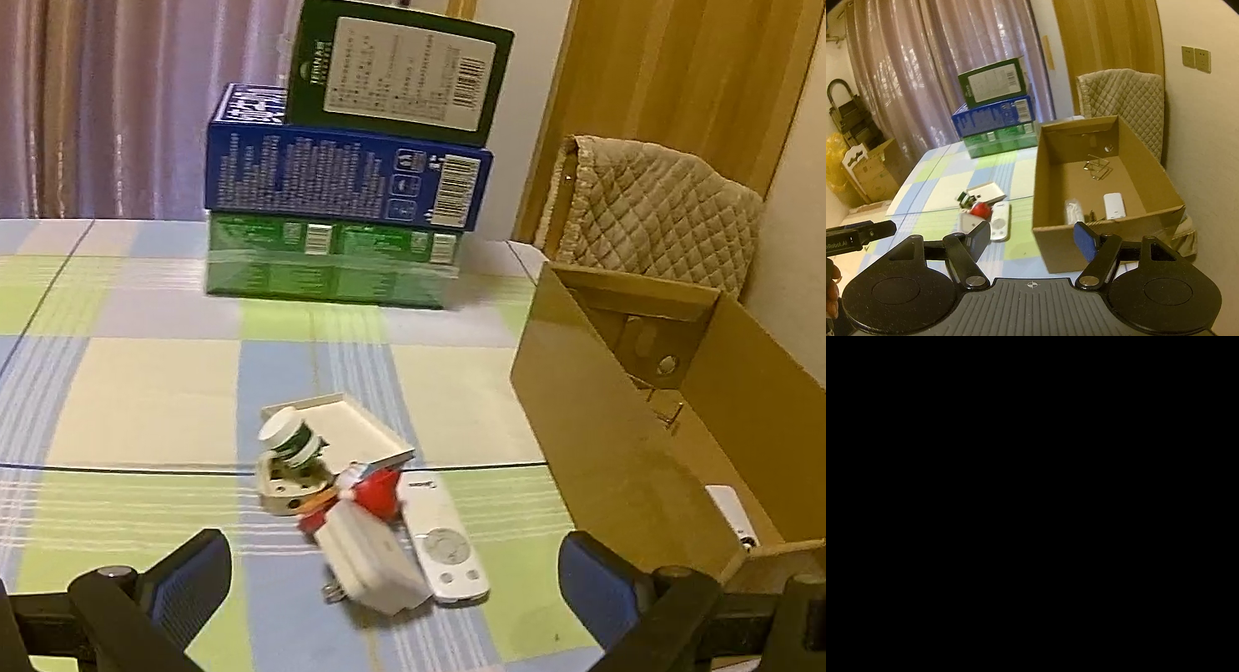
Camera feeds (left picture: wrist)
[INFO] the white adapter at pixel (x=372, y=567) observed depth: 322mm.
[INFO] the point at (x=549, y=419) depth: 515mm.
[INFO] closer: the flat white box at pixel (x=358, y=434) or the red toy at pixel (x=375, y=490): The red toy.
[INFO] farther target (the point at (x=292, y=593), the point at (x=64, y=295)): The point at (x=64, y=295).
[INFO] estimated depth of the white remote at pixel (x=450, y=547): 395mm.
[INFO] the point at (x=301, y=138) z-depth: 564mm.
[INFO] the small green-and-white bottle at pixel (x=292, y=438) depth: 396mm.
